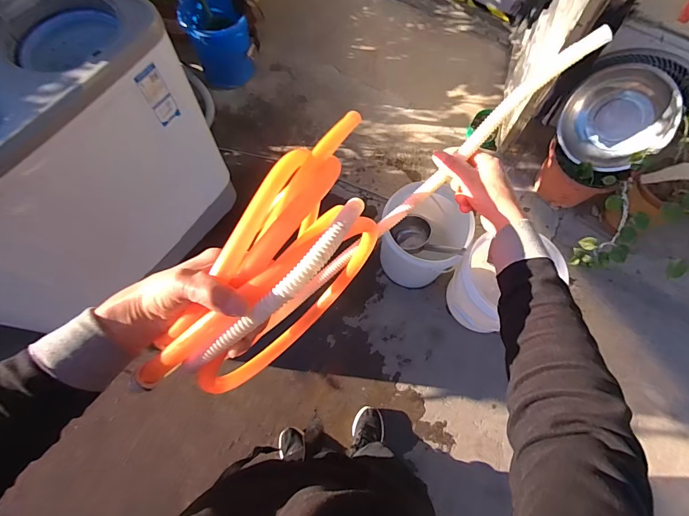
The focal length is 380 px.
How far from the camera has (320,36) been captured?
2.005 metres

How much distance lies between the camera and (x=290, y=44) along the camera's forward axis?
6.531 feet

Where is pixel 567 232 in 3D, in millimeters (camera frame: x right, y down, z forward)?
(988, -112, 1672)

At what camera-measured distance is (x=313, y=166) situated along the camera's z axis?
387mm

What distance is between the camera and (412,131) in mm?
1831

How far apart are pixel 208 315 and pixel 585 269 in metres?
1.677

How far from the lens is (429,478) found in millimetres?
1316

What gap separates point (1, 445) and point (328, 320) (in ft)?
3.964

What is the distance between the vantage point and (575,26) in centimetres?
111.3

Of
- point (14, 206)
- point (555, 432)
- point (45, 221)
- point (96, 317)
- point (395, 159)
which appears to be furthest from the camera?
point (395, 159)

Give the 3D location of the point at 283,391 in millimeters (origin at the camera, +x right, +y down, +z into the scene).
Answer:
(-224, 492, 1411)

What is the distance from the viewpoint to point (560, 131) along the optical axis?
149.2 cm

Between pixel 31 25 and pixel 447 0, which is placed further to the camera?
pixel 447 0

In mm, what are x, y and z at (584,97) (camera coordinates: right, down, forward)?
(910, -609, 1416)

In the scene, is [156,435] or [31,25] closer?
[31,25]

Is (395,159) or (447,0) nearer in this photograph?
(395,159)

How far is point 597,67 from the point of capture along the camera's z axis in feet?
4.319

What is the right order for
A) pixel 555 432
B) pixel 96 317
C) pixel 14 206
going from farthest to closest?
pixel 14 206, pixel 96 317, pixel 555 432

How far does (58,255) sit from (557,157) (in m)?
1.786

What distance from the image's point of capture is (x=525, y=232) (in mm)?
407

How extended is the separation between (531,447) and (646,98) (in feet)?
5.032

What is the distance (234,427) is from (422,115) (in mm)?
1617

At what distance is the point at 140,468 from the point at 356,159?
147.0 centimetres
